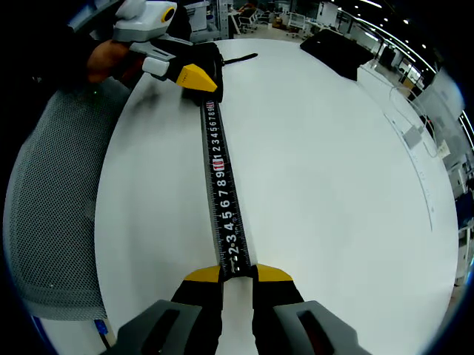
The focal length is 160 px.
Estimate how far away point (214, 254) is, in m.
0.130
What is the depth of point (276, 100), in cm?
20.3
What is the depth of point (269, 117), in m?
0.188
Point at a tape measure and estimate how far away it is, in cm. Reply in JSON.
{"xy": [226, 217], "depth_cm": 12.0}
